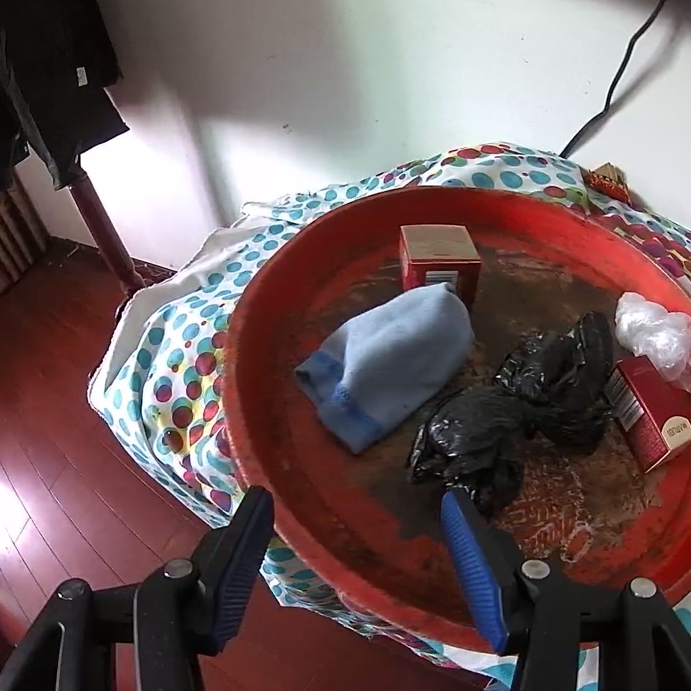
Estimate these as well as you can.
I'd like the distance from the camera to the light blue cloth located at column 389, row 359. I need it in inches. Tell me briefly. About 7.6 inches from the camera.
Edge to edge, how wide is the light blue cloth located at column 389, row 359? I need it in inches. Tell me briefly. 2.3 inches or so.
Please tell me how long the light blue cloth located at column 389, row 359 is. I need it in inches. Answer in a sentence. I'd guess 3.8 inches.
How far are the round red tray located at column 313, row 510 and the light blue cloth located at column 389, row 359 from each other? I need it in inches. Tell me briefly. Estimated: 3.3 inches.
